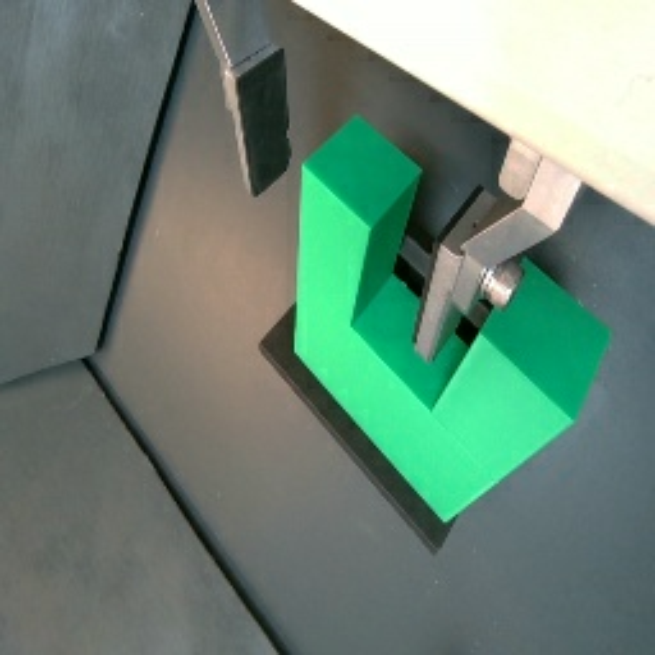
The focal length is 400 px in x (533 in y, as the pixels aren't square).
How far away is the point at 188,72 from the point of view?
27.0cm

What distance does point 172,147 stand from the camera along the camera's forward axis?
11.19 inches

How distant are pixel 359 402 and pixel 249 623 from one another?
0.578 ft

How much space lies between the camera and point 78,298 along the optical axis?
317mm

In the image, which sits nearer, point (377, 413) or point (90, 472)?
point (377, 413)

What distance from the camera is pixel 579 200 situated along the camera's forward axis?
177 mm

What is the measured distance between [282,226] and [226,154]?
56 millimetres

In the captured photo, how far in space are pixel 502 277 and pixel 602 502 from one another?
0.132 m

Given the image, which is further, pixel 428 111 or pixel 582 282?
pixel 428 111

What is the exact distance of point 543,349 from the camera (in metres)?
0.113

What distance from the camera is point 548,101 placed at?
6.2 centimetres

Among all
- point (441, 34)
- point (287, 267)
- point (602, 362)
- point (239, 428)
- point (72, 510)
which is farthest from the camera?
point (72, 510)

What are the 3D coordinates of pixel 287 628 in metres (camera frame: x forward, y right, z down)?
(0.282, -0.023, 0.161)

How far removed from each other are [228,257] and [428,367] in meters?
0.161

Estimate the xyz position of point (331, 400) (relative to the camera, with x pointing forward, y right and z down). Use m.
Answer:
(0.211, 0.006, 0.029)

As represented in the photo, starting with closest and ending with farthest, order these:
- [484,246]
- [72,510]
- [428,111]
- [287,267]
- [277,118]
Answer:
[484,246] < [277,118] < [428,111] < [287,267] < [72,510]

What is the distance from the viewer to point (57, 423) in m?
0.331

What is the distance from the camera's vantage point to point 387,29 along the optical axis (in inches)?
3.11

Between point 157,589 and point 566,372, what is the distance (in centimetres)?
29.4

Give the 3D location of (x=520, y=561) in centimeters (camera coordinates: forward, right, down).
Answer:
(20.5, 10.4, 9.1)

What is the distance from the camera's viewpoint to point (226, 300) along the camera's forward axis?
276 millimetres

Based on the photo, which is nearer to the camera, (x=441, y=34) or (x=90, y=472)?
(x=441, y=34)

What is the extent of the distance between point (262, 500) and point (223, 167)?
17.4 cm
